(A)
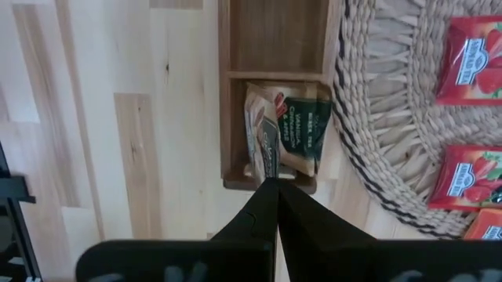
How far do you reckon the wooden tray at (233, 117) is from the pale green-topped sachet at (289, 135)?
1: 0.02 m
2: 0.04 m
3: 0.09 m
2
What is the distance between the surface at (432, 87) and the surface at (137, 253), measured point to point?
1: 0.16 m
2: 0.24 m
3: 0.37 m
2
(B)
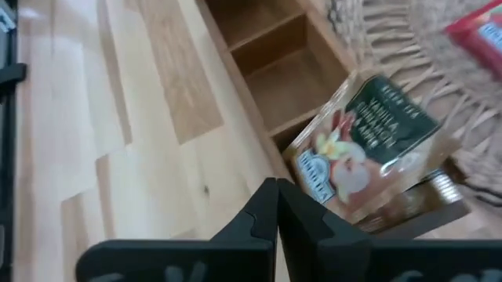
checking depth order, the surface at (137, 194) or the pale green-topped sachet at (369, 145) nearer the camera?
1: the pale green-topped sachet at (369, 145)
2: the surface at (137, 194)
1
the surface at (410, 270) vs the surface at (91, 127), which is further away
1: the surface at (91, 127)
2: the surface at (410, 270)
1
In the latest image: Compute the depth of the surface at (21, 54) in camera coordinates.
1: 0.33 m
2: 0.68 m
1
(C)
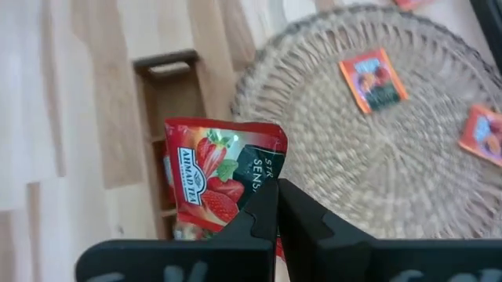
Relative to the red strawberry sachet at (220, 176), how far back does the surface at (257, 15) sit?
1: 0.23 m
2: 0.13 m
1
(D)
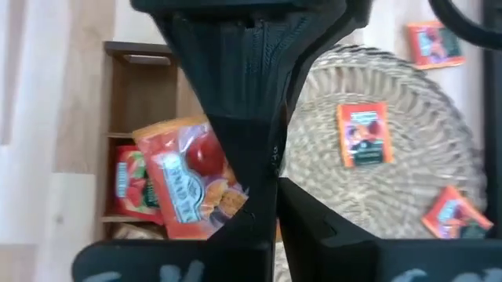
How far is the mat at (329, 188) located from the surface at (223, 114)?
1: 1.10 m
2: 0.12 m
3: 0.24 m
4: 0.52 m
3
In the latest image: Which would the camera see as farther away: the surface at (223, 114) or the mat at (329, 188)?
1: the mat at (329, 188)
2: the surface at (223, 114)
1
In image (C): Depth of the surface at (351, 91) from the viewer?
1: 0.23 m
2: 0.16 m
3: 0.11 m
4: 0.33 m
4
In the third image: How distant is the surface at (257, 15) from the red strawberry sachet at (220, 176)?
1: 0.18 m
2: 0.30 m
2
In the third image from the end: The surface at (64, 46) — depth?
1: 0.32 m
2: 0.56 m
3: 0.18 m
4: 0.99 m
1
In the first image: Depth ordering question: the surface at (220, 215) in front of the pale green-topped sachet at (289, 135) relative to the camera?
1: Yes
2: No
2
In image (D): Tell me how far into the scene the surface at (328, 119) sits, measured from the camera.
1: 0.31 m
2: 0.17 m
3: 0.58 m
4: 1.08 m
1
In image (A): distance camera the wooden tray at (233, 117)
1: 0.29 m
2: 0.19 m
2
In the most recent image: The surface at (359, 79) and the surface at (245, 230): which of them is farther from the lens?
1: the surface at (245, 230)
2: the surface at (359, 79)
2
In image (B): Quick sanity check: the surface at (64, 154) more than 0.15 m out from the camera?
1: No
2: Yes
2
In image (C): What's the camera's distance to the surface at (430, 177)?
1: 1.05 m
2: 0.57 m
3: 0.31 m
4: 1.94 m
3
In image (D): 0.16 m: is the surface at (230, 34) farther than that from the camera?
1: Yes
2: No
2
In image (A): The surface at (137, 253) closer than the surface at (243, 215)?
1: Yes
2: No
1
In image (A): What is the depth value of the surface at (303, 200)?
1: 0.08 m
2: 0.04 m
1
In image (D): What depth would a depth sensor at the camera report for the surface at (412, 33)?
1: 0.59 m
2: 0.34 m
2
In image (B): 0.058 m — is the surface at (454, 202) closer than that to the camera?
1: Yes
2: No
2
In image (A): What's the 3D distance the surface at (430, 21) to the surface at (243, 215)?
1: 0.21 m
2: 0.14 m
1
